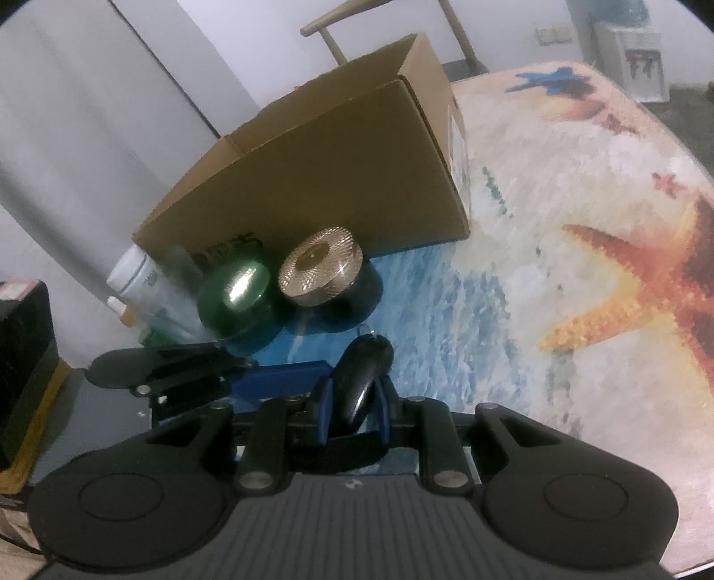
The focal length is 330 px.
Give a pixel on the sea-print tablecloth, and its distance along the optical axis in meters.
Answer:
[558, 178], 0.200 meters

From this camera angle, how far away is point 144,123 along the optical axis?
99.0 centimetres

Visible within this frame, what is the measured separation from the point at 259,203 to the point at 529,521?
231 mm

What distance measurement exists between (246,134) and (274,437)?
0.44 meters

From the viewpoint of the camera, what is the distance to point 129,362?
0.504ft

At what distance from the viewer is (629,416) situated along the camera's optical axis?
100 mm

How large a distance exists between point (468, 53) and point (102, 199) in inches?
48.79

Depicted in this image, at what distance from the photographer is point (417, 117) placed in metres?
0.15

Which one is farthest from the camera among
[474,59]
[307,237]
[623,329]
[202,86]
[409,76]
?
[202,86]

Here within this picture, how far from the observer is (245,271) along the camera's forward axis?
0.742ft

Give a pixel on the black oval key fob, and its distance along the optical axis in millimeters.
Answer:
(362, 379), 150 millimeters

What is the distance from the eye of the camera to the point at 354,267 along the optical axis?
195 mm

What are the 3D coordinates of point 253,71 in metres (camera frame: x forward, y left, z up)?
(1.059, 0.406, 0.945)

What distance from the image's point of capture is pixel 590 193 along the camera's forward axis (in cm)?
17.7

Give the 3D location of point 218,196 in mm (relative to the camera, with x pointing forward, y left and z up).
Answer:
(222, 100, 80)

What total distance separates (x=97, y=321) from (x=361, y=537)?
1151 mm

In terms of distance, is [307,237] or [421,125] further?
[307,237]

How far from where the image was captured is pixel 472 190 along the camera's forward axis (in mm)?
240

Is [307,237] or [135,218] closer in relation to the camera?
[307,237]
